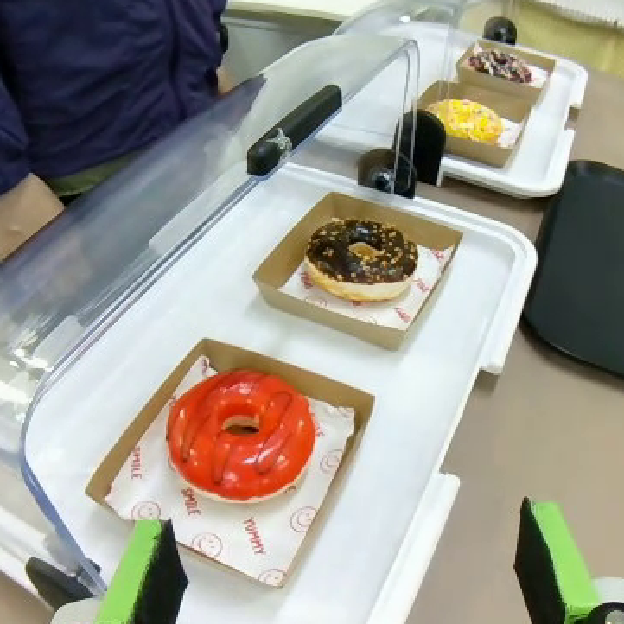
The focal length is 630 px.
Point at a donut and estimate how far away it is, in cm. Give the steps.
Pixel: (241, 429)
Edges: (166, 436), (313, 436)
Size in the image = 313 − 166 = 147 px
Physical size ≈ 9.1 cm
Depth = focal length × physical size / size in the image = 630 × 9.1 / 147 = 39.0 cm
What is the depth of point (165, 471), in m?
0.389
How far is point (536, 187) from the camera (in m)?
0.606
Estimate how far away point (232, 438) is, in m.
0.373
